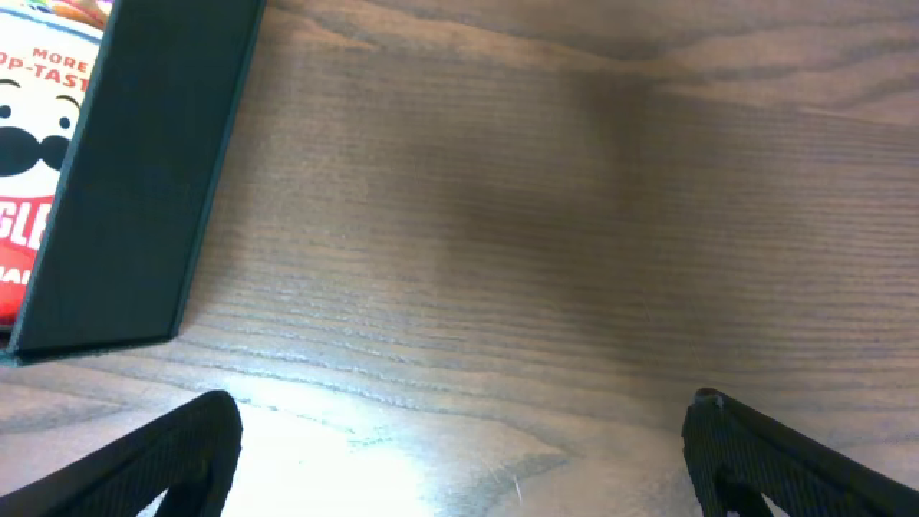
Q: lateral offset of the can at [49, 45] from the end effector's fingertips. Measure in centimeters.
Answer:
13.0 left
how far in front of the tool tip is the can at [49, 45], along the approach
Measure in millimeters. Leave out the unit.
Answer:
89
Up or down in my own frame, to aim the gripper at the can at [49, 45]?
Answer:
up
